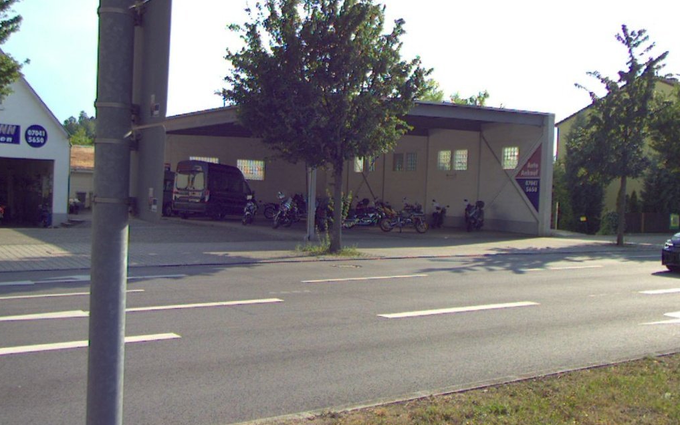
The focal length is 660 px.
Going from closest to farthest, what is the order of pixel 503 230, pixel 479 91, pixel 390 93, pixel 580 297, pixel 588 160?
pixel 580 297 < pixel 390 93 < pixel 588 160 < pixel 503 230 < pixel 479 91

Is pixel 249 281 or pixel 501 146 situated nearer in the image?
pixel 249 281

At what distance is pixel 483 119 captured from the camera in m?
33.3

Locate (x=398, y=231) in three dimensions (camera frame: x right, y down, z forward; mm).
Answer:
(2221, 716, 26612)

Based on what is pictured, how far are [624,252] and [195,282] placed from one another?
48.8 feet

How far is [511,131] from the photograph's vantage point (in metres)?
31.7

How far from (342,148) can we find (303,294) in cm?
869

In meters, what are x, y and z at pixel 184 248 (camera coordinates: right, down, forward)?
(-4.12, 0.90, 16.97)

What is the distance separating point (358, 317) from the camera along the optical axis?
850 cm

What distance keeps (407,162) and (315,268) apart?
25.3 metres

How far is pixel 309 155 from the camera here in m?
18.2

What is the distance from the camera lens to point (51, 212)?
86.5 ft

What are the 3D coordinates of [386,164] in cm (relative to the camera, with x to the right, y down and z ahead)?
(266, -276, 3993)

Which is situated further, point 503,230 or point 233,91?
point 503,230

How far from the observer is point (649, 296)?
11.4m

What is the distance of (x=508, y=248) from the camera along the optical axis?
2152 centimetres

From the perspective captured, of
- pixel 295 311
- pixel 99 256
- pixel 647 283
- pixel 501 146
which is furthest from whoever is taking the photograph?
pixel 501 146

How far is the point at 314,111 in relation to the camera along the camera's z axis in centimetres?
1800

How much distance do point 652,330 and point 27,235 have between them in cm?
1590

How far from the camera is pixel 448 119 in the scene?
3232cm

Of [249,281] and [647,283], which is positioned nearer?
[249,281]

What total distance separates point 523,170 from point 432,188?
6252 mm

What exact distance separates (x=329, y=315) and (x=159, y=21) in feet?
21.6
